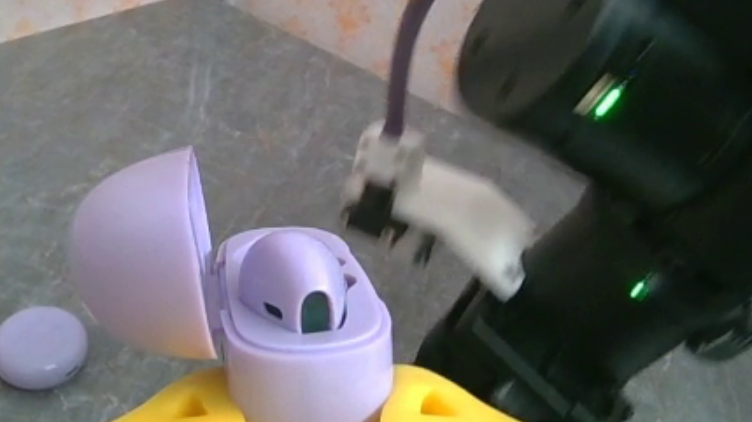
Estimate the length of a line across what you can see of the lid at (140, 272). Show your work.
True size ≈ 2.2 cm
Edge pixels: (136, 166), (144, 349)
Apparent size = √((144 - 136)² + (349 - 166)²) = 183 px
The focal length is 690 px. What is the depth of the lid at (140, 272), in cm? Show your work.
Depth = focal length · true size / apparent size = 690 · 2.2 / 183 = 8.3 cm
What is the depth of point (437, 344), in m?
0.240
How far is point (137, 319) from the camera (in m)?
0.077
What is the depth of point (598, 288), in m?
0.221
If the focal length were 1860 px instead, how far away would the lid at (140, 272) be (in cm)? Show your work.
Depth = focal length · true size / apparent size = 1860 · 2.2 / 183 = 22.4 cm
